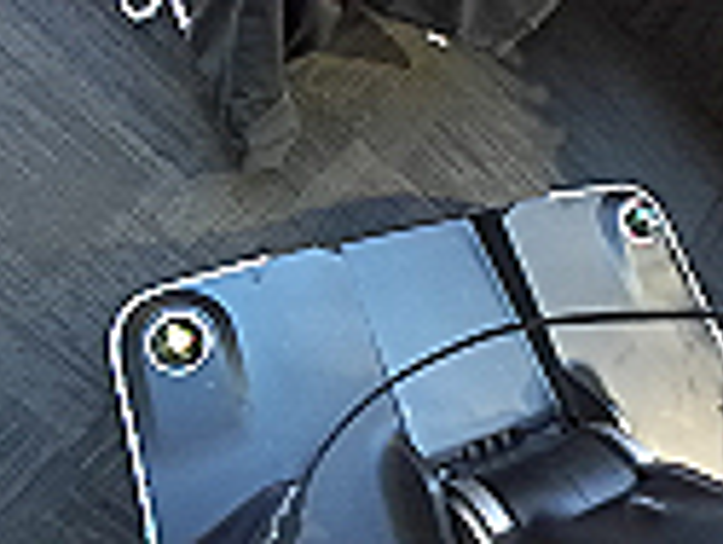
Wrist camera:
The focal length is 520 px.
Input: Need to know if the surface at <135, 228> is further from the camera than the surface at <673, 454>.
a. No
b. Yes
Output: b. Yes
Input: Which is at a greater distance from the camera, the surface at <552, 118> or the surface at <124, 141>?
a. the surface at <124, 141>
b. the surface at <552, 118>
Output: b. the surface at <552, 118>
Input: Between the surface at <598, 298> and the surface at <135, 164>, what's closest to the camera?
a. the surface at <135, 164>
b. the surface at <598, 298>
Output: b. the surface at <598, 298>
Input: Say whether the surface at <581, 483> is located less than 0.9 metres from the camera that shot this.
a. No
b. Yes
Output: b. Yes
Input: Estimate the real-world distance between the surface at <552, 118> and the surface at <135, 164>.
a. 0.738 metres
b. 0.520 metres
Output: a. 0.738 metres
